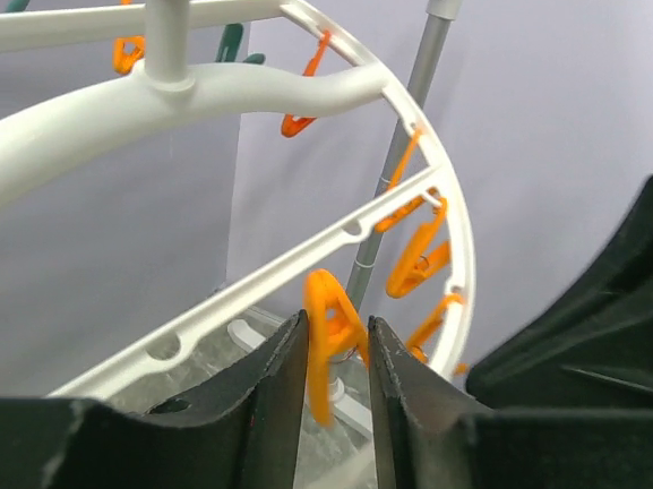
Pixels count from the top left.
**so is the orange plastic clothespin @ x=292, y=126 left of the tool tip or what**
Yes

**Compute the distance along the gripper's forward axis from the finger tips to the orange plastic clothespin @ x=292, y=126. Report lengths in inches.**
8.3

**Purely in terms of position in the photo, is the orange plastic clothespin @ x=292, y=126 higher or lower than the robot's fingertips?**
Higher

